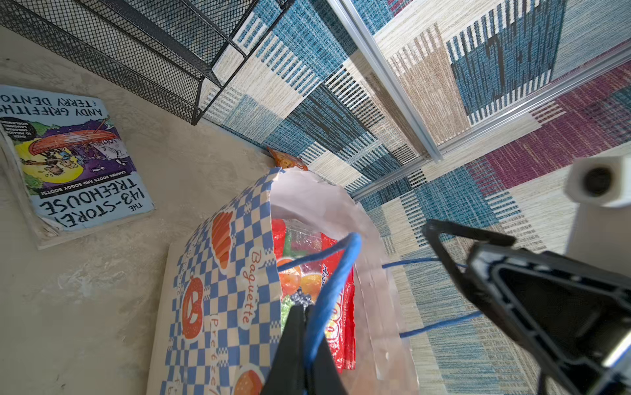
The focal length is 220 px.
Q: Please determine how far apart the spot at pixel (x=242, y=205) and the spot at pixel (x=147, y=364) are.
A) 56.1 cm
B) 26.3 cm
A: B
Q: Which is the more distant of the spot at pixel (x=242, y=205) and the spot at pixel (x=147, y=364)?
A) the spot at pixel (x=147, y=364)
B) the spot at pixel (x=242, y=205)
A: A
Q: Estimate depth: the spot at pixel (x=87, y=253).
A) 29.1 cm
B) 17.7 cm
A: A
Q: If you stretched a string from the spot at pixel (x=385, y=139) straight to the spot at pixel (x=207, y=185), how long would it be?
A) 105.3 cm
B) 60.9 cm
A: B
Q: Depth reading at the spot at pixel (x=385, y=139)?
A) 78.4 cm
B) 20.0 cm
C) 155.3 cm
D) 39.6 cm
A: A
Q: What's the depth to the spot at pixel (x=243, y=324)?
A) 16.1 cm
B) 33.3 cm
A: A
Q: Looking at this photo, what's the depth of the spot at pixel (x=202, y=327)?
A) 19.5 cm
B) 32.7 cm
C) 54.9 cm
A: A
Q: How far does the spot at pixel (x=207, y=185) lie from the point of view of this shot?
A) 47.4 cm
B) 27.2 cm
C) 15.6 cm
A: A
